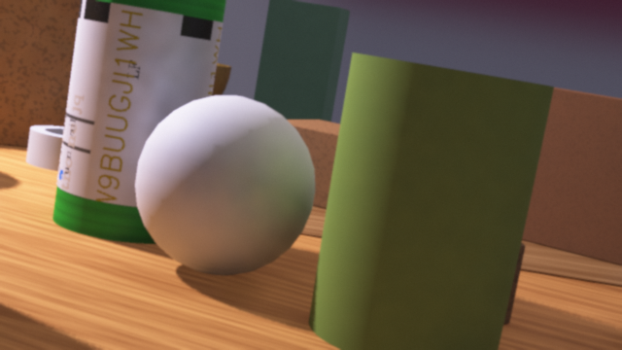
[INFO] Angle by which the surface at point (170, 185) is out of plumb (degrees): 0
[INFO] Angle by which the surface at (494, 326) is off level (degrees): 89
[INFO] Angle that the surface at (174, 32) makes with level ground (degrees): 90
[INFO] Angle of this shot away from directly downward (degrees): 82
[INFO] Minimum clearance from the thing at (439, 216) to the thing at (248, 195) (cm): 1.6
